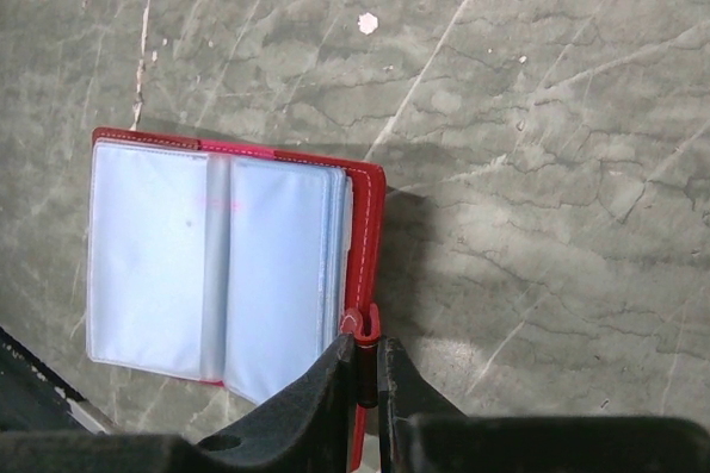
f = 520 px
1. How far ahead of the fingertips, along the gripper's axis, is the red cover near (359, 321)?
About 1.8 cm
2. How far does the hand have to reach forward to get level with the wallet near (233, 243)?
About 4.6 cm
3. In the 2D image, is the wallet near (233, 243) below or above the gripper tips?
Above
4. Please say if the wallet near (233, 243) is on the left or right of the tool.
Left
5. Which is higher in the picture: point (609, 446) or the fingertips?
The fingertips
